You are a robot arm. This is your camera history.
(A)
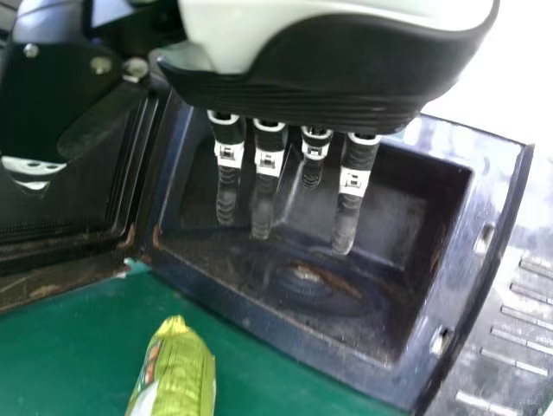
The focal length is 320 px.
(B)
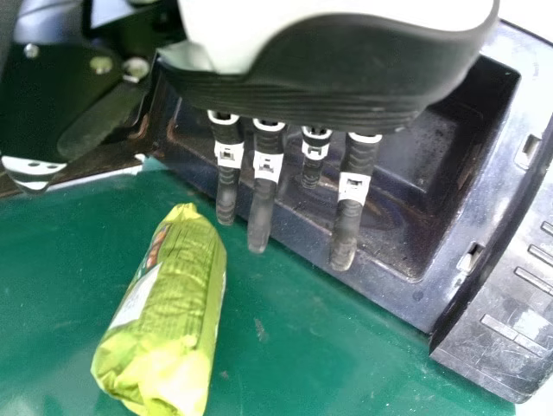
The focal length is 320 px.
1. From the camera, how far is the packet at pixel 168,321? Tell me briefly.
Around 0.116 metres.
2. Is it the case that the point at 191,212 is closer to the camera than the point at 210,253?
No
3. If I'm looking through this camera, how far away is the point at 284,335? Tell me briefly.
About 0.203 metres.
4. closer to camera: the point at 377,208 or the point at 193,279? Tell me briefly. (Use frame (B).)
The point at 193,279 is closer to the camera.
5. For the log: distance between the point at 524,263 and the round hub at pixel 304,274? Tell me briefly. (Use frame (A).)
Just about 0.291 metres.
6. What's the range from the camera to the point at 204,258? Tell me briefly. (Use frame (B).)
Around 0.165 metres.
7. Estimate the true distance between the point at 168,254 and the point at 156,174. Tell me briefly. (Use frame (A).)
Just about 0.096 metres.
